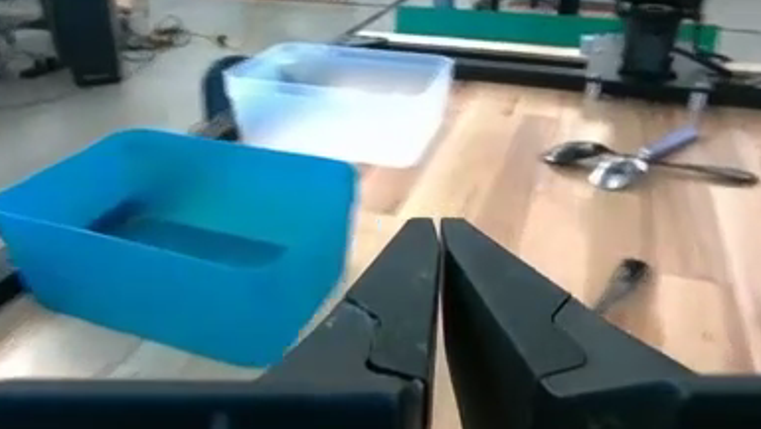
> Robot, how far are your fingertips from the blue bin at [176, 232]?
0.381 m
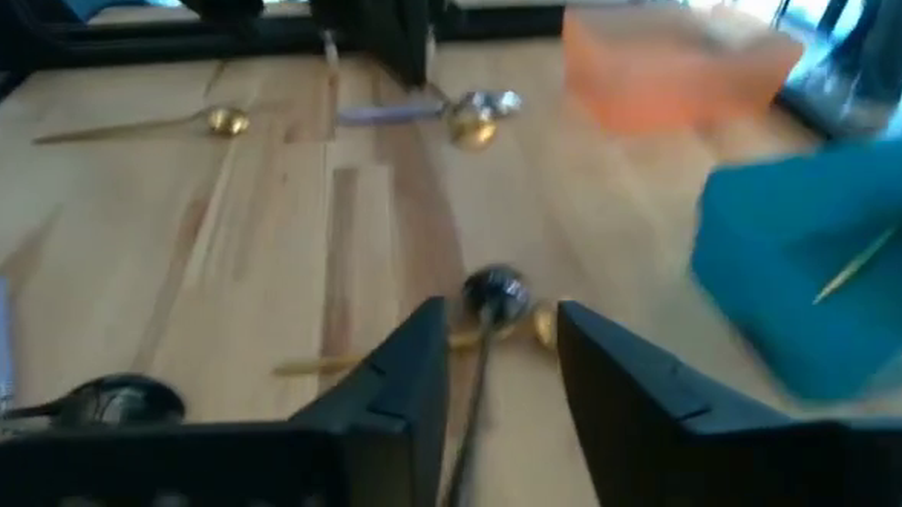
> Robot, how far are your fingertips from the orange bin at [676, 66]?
0.377 m
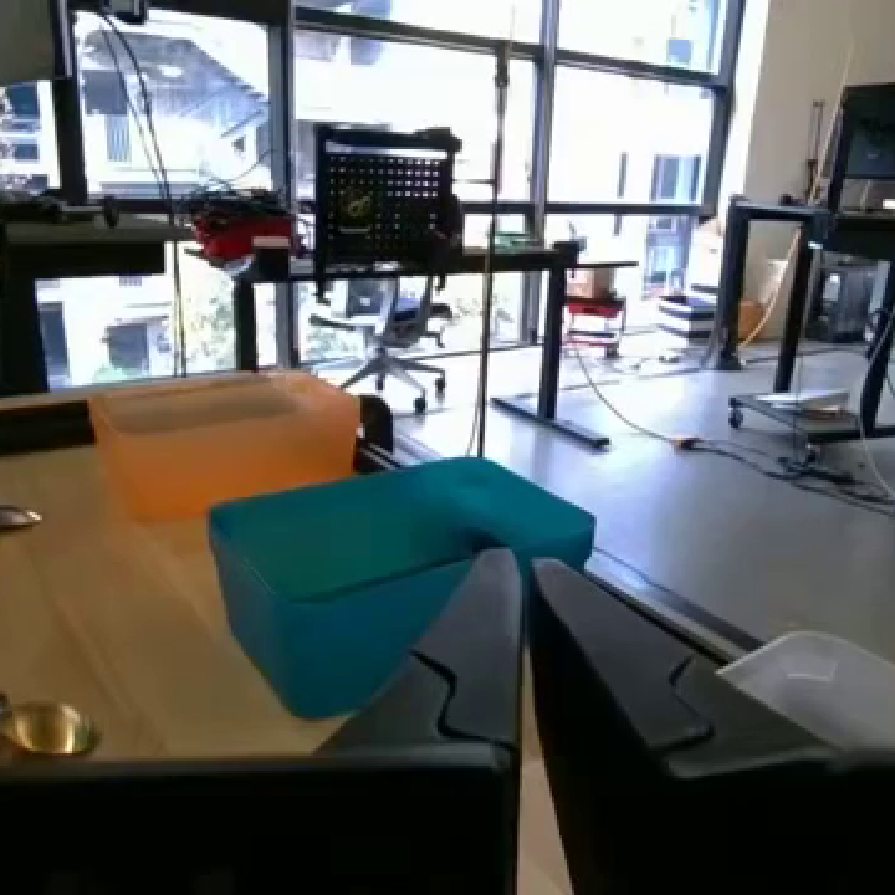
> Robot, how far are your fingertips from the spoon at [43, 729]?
0.322 m
